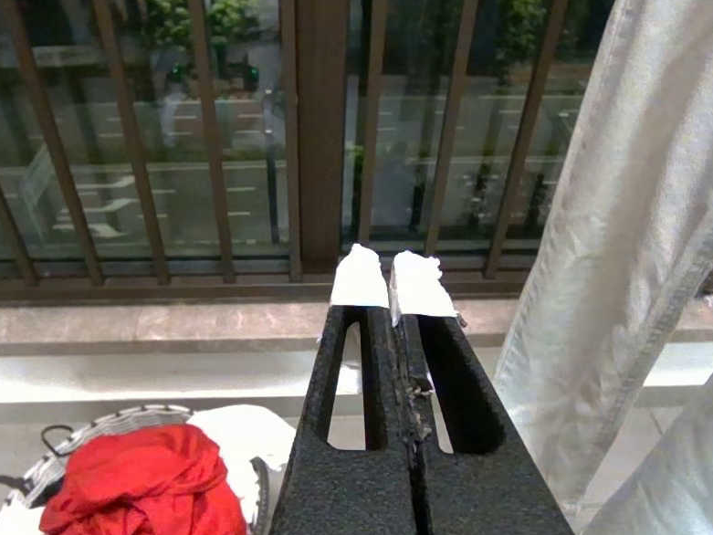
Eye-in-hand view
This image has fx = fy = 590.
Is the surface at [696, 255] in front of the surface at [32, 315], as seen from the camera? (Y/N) Y
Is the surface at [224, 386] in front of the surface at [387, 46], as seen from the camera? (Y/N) N
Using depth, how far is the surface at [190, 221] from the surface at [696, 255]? 838mm
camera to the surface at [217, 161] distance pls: 976mm
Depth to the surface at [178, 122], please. 936mm
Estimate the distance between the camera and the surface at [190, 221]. 1070mm
